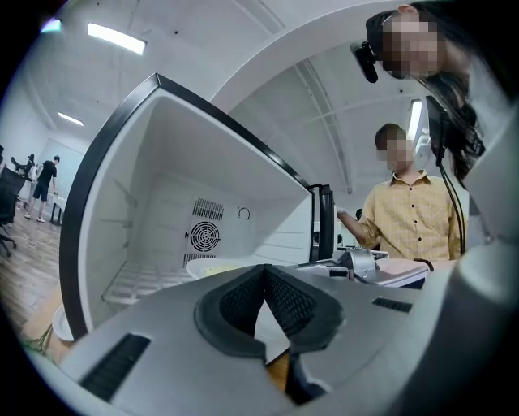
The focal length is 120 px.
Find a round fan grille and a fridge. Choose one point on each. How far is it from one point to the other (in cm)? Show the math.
Round fan grille: at (205, 236), depth ≈ 30.3 cm
Fridge: at (154, 162), depth ≈ 18.1 cm
Offset across the image ≈ 17.1 cm
Depth offset = 30.3 - 18.1 = 12.2 cm
Distance = √(offset across the image² + depth offset²) = √(17.1² + 12.2²) = 21.0 cm
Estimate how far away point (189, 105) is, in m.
0.108
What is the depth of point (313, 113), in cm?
188.8
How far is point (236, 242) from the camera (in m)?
0.371
